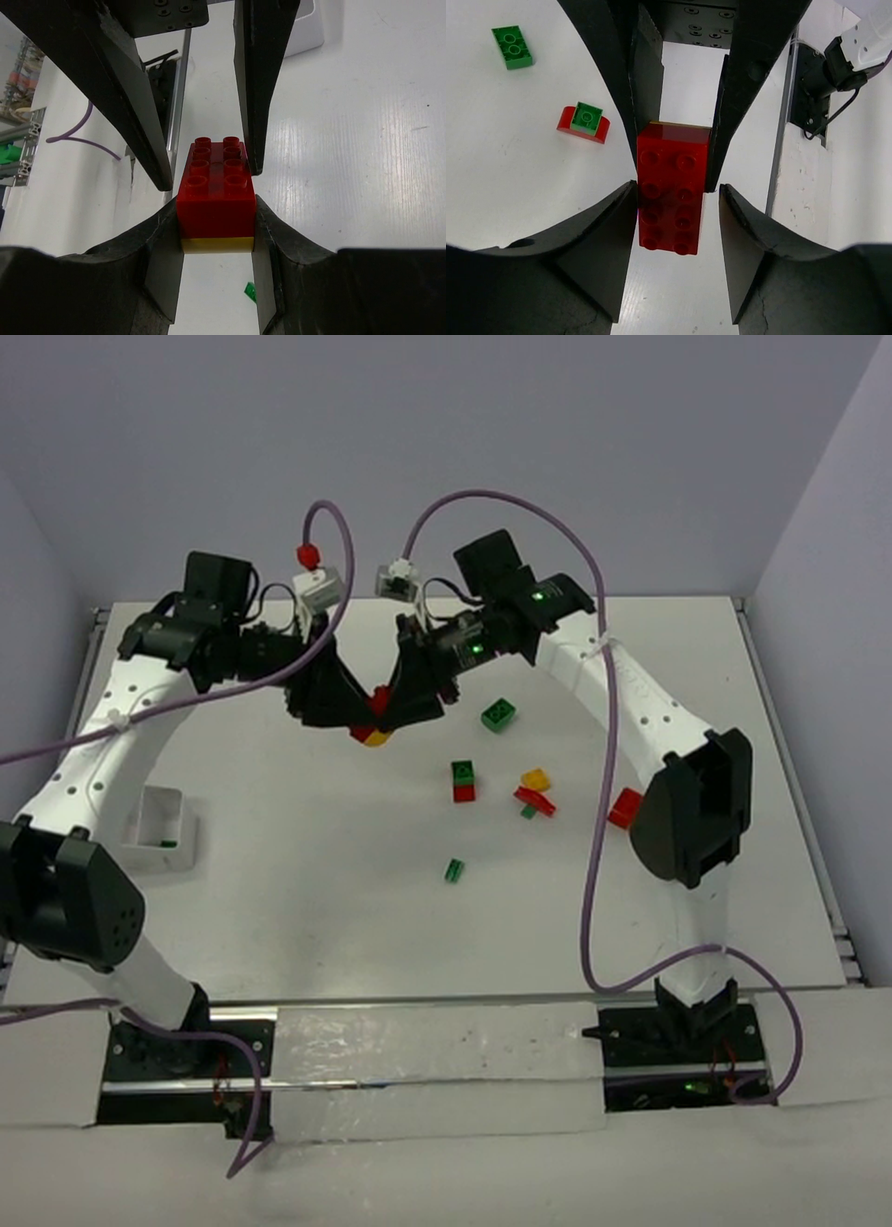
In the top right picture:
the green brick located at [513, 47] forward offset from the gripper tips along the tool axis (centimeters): 26
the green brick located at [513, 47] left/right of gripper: left
